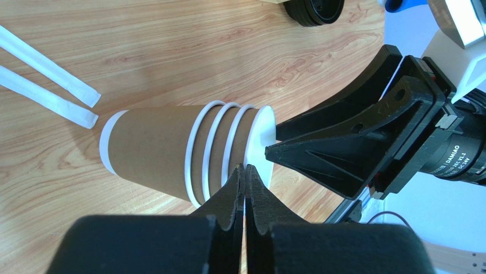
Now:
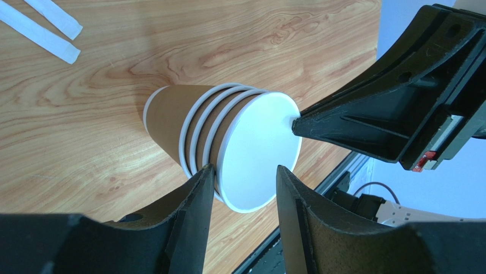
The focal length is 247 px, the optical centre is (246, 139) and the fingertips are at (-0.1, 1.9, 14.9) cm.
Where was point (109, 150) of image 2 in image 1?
[123, 203]
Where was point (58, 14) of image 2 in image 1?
[80, 87]
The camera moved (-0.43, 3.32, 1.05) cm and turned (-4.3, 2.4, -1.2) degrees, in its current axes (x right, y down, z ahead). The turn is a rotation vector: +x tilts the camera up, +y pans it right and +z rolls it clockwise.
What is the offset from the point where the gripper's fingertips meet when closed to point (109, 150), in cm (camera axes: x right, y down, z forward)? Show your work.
Same point in image 1: (123, 203)
Lens distortion: small
Corrected for the turn = (123, 203) rotated by (4.3, -2.4, 1.2) degrees = (111, 182)
Disparity in y = 182 − 150 = 32 px
Pixels from centre = 182 − 139 = 43 px
Depth = (focal length × move down − pixels from centre × move ahead) / disparity = (247 × 3.32 − 43 × 1.05) / 32 = (820.04 − 45.15) / 32 = 774.89 / 32 = 24.2 cm
Right of the camera = (x − centre x) × depth / focal length = (109 − 246) × 24.2 / 247 = -13.4 cm
Down from the camera = (y − centre y) × depth / focal length = (150 − 139) × 24.2 / 247 = 1.1 cm
From the fingertips = (right, down, depth) − fingertips = (-13.4, 1.1, 24.2) − (-0.1, 1.9, 14.9) = (-13.3, -0.8, 9.3) cm
Would closing now pinch that exact spot? no
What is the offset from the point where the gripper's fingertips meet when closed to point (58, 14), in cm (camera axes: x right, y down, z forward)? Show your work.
Same point in image 1: (80, 87)
Lens distortion: small
Corrected for the turn = (80, 87) rotated by (4.3, -2.4, 1.2) degrees = (62, 62)
Disparity in y = 62 − 14 = 48 px
Pixels from centre = 62 − 139 = -77 px
Depth = (focal length × move down − pixels from centre × move ahead) / disparity = (247 × 3.32 − (-77) × 1.05) / 48 = (820.04 − (-80.85)) / 48 = 900.89 / 48 = 18.8 cm
Right of the camera ≈ -14.5 cm
Down from the camera ≈ -9.6 cm
From the fingertips = (right, down, depth) − fingertips = (-14.5, -9.6, 18.8) − (-0.1, 1.9, 14.9) = (-14.4, -11.5, 3.9) cm
Would closing now pinch that exact spot? no
